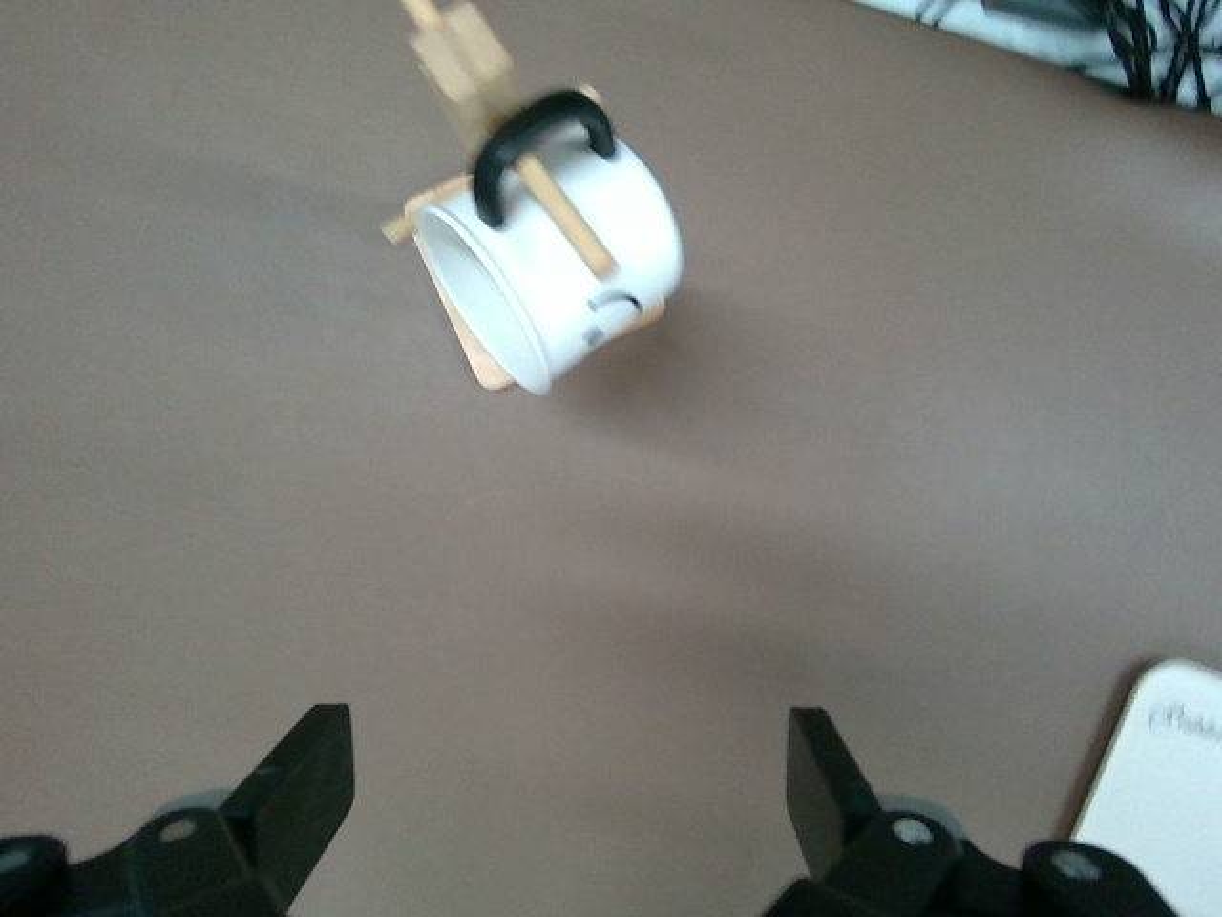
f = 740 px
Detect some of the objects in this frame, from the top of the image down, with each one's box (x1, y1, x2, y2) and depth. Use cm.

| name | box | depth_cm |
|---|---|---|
| wooden mug rack | [382, 0, 664, 390] | 24.9 |
| white mug | [416, 90, 684, 394] | 29.3 |

